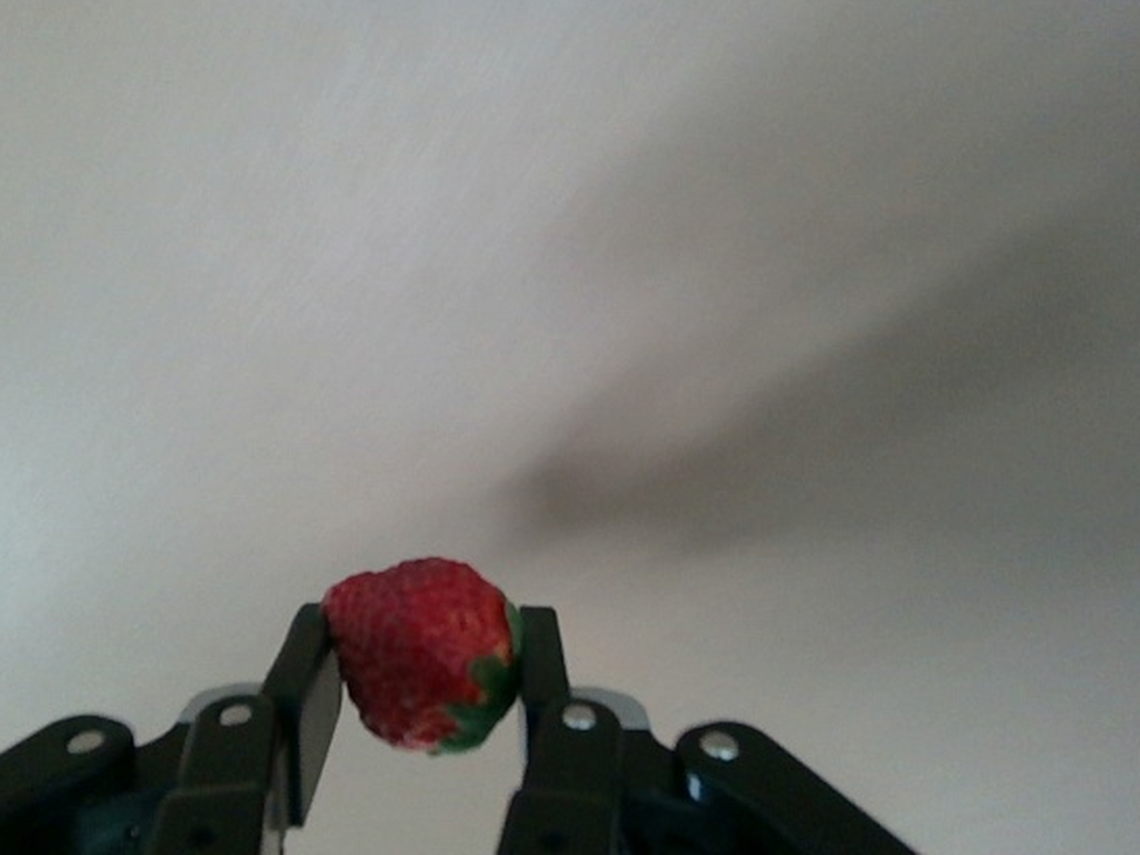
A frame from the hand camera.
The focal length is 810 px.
How wide is the strawberry from the gripper's point of view?
3.2 centimeters

In this picture, how far from the camera is the strawberry?
14.1 centimeters

